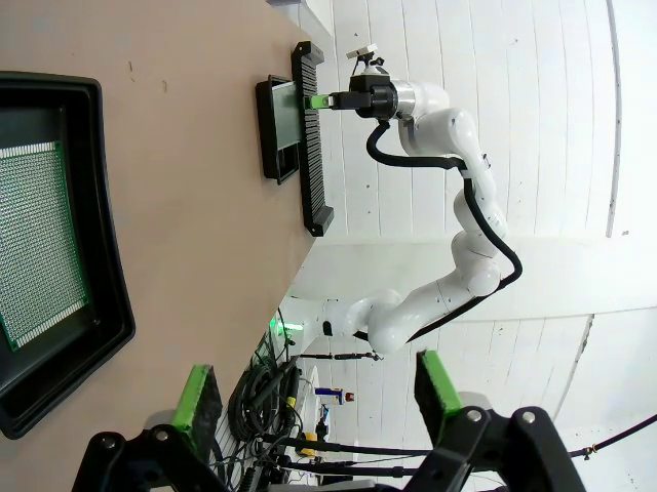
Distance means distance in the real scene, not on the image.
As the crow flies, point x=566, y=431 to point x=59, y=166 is 348.0 centimetres.
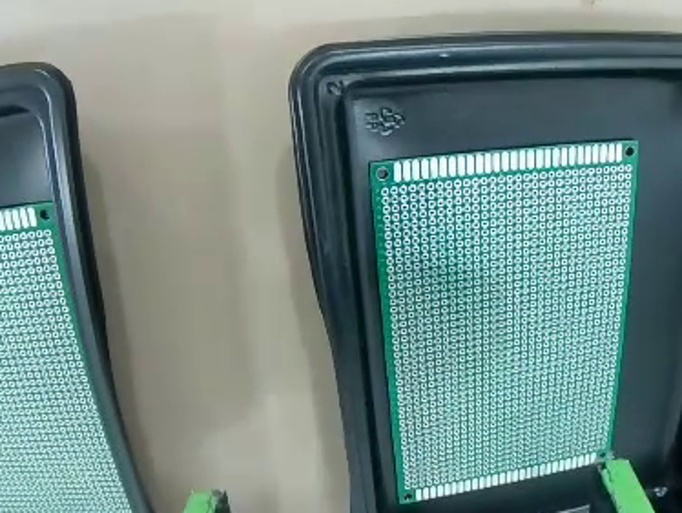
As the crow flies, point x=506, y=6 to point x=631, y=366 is 12.6 centimetres.
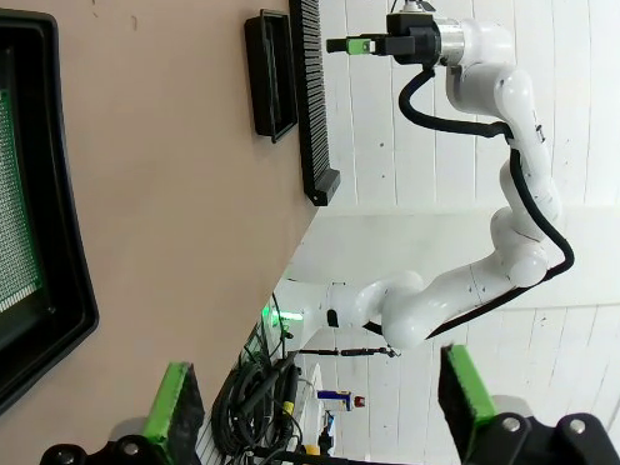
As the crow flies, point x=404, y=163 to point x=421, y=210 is 24.4 centimetres.
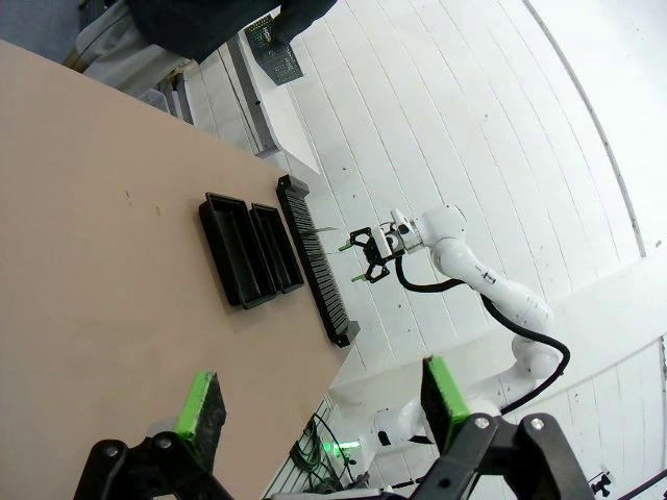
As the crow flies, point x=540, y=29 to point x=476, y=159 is 103.4 centimetres.
